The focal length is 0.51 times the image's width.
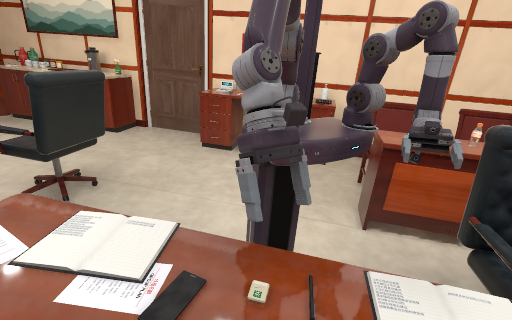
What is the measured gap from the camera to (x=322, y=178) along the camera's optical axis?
312.0 centimetres

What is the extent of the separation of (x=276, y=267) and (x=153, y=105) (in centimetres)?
432.5

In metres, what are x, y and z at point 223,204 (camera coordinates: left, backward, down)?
(0.296, -2.443, 0.405)

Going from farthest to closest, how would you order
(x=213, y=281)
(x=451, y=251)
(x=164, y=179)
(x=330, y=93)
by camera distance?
(x=330, y=93) > (x=164, y=179) > (x=451, y=251) > (x=213, y=281)

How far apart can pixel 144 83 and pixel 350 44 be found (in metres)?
3.166

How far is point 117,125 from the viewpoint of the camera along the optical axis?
4.187 meters

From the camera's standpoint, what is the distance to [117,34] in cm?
413.2

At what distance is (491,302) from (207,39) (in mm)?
4052

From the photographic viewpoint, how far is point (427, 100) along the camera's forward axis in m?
0.766

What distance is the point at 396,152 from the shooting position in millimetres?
1946

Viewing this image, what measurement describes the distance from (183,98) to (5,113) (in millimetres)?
3243

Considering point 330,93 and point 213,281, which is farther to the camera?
point 330,93

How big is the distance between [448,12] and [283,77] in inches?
17.91

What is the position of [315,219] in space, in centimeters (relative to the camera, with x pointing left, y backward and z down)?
(-51.3, -231.5, 51.3)

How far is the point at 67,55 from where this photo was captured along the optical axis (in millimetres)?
4502

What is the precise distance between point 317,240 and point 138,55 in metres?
3.862

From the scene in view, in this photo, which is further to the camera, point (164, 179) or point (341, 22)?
point (341, 22)

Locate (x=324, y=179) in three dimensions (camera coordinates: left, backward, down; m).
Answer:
(-0.791, -3.098, 0.225)

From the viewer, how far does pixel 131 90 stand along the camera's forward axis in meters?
4.374

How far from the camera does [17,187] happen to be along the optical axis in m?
2.479

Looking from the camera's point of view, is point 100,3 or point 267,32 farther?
point 100,3

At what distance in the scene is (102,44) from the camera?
4276 millimetres

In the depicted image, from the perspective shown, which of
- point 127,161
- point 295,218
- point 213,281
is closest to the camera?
point 213,281
